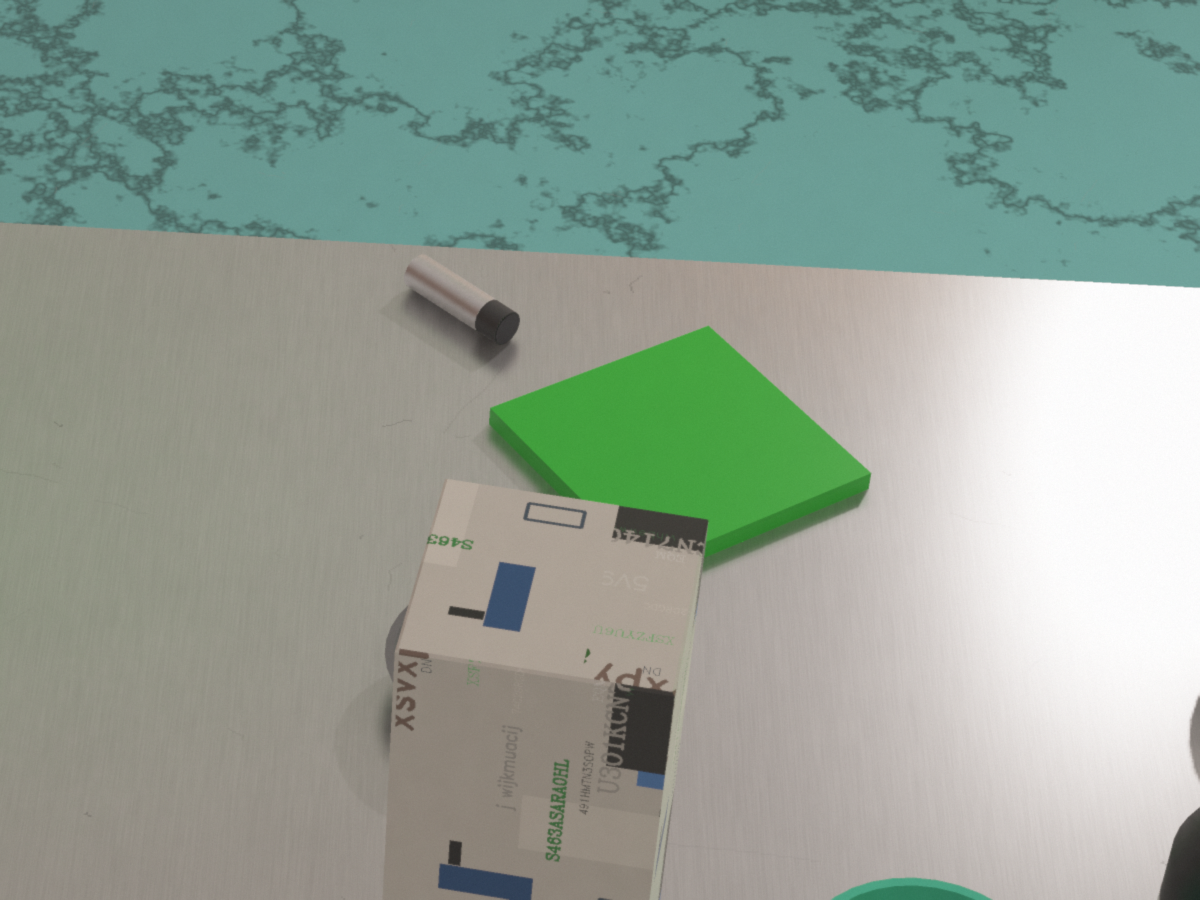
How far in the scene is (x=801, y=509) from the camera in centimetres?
121.1

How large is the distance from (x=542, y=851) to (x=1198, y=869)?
0.180m

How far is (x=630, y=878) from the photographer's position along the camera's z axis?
2.893ft

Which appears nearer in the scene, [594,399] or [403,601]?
[403,601]

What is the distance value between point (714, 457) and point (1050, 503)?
0.414ft

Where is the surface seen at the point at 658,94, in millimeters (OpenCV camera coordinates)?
(45, -273, 2547)

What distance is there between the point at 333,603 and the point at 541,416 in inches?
4.85

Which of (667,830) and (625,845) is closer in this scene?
(625,845)

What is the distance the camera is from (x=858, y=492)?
4.023ft

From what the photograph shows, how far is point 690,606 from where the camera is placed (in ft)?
2.832

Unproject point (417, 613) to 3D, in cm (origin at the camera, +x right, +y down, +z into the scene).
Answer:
(-4.7, 4.2, 85.3)

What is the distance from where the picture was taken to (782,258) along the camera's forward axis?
2396 mm

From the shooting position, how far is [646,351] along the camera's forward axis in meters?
1.269

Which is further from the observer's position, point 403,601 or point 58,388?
point 58,388

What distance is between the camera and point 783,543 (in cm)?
120.2

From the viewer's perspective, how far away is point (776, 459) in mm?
1226

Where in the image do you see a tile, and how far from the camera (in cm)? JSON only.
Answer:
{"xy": [682, 440], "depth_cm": 123.0}

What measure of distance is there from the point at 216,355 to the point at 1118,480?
13.55 inches
